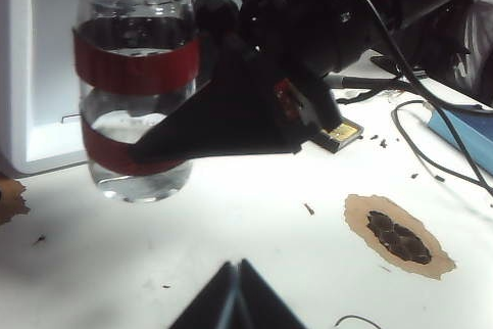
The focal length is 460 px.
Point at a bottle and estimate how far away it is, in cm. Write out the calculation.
Location: (136, 44)
Opposite edges: (80, 76), (195, 76)
Apparent size = 195 − 80 = 115 px
Physical size ≈ 5.7 cm
Distance from the camera = focal length × physical size / apparent size = 460 × 5.7 / 115 = 22.8 cm
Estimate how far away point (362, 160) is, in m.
0.607
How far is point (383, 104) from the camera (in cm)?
77.5
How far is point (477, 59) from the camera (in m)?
1.807
